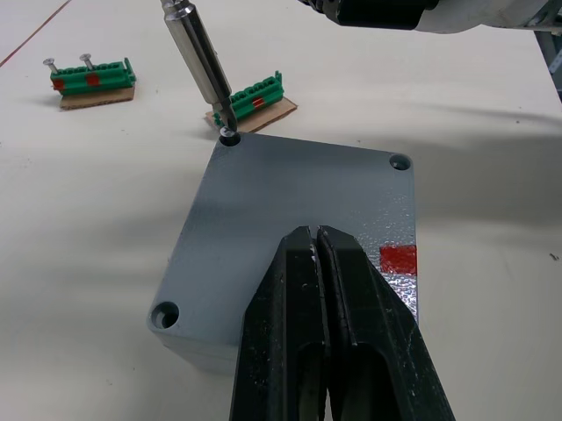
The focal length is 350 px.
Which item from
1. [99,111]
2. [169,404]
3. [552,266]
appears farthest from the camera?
[99,111]

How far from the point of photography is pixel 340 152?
0.12 meters

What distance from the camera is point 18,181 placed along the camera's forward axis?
18.4 cm

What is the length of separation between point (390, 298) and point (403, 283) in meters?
0.03

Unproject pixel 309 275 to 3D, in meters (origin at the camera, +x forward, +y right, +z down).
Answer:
(0.073, 0.006, 0.014)

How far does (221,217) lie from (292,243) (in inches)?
1.14

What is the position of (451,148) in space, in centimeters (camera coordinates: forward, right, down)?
(20.2, 10.0, -3.6)

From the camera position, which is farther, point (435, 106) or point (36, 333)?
point (435, 106)

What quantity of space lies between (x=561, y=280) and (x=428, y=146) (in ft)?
0.30

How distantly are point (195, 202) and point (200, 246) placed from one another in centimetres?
1.7

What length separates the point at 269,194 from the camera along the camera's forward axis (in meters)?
0.11

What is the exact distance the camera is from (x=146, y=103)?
22.1cm

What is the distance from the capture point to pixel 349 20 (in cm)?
9.5

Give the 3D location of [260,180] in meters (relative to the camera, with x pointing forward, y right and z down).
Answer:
(0.116, -0.007, -0.010)

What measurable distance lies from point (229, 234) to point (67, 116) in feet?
0.57

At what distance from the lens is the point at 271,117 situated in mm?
211

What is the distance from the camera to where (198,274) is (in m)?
0.10

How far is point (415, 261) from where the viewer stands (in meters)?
0.10

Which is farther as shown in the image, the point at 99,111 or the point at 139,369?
the point at 99,111

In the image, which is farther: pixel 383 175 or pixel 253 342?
pixel 383 175

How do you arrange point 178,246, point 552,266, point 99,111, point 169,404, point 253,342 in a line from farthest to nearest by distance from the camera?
point 99,111 > point 552,266 > point 169,404 > point 178,246 > point 253,342

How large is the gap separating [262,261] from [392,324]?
45 millimetres

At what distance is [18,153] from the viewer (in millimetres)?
196
